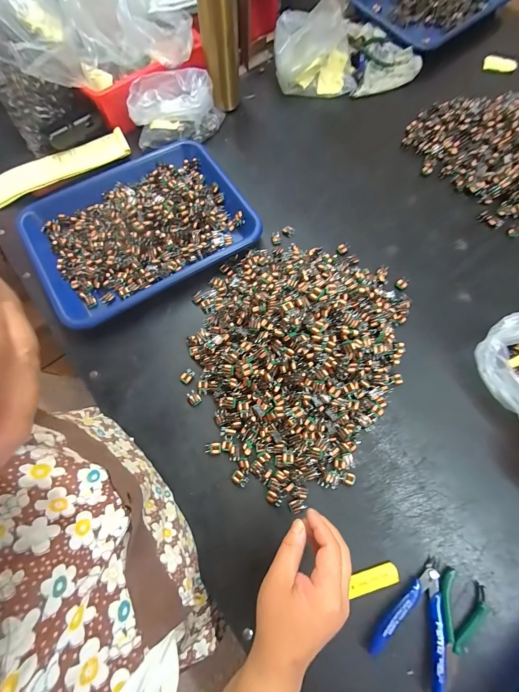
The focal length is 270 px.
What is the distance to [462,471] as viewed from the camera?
14.16 inches

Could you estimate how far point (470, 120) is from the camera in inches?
20.55

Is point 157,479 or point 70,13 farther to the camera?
point 70,13

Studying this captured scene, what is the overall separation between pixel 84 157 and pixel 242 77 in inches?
14.64

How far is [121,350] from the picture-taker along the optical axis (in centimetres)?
39.1

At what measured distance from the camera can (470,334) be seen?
0.421 m

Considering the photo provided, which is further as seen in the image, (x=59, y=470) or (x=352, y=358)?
(x=352, y=358)

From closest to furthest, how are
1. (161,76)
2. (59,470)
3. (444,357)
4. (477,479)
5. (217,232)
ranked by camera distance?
(59,470), (477,479), (444,357), (217,232), (161,76)

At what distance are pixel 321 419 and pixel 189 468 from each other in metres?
0.184

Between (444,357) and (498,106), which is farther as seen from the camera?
(498,106)

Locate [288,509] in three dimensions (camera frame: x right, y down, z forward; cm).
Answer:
(3.5, 20.6, 32.4)

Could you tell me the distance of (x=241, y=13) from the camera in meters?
0.524

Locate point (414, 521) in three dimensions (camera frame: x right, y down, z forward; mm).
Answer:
(192, 223, 333)

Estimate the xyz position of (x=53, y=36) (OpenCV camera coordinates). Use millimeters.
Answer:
(-322, -477, 432)

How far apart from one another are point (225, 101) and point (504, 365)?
657 millimetres

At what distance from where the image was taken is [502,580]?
0.314m

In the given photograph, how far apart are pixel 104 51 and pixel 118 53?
0.025 m

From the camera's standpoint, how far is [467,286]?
1.483 feet

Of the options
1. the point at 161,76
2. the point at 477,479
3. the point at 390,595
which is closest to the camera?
the point at 390,595

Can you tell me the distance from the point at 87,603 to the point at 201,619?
0.786ft

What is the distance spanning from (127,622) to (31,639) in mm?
59

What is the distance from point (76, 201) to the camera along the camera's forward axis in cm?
45.3

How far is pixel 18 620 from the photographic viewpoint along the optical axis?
0.416ft
